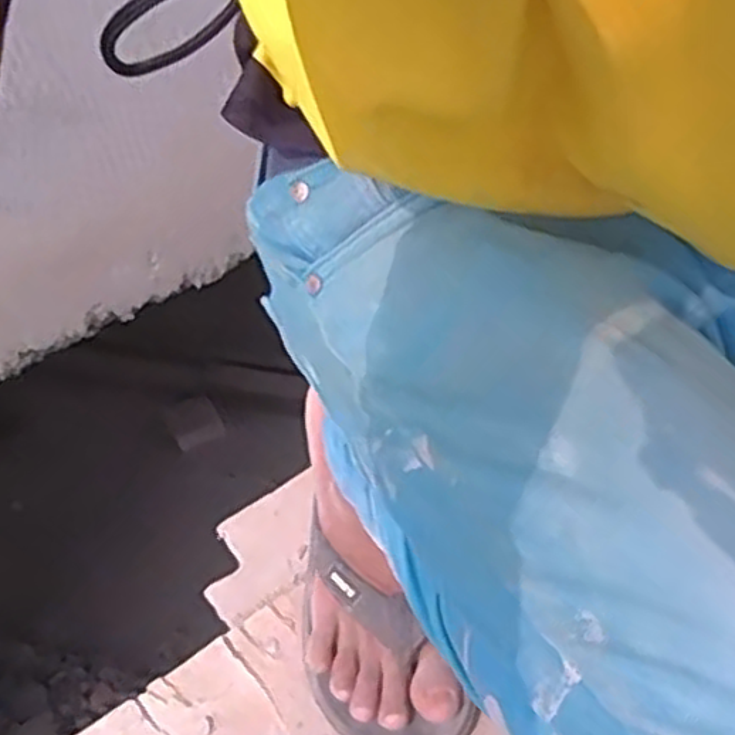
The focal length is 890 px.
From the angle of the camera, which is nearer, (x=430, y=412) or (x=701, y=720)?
(x=701, y=720)

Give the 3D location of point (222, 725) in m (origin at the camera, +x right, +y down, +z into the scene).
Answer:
(-0.096, 0.236, 0.570)

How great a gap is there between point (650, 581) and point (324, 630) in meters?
0.364

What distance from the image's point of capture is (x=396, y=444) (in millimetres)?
338

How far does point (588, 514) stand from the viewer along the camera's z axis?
260 mm

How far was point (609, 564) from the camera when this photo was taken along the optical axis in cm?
25.2

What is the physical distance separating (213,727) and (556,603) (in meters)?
0.387

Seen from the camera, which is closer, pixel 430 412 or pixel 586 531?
pixel 586 531

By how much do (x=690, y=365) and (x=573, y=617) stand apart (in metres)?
0.091

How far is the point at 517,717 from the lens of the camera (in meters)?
0.292

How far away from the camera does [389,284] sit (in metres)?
0.346

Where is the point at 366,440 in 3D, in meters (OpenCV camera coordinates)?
(0.000, 0.030, 0.365)

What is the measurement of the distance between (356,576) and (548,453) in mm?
308

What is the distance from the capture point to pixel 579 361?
283mm

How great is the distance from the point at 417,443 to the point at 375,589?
10.20 inches

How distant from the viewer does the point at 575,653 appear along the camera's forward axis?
0.830ft

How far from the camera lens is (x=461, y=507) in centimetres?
30.0

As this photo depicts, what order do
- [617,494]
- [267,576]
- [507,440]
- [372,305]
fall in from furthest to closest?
1. [267,576]
2. [372,305]
3. [507,440]
4. [617,494]

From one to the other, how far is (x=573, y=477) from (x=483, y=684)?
4.01 inches

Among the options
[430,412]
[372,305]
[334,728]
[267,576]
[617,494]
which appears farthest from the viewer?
[267,576]

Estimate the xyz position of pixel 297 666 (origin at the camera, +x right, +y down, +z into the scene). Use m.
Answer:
(-0.048, 0.204, 0.591)

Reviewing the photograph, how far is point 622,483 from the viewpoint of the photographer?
0.848 feet

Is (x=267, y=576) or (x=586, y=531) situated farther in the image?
(x=267, y=576)
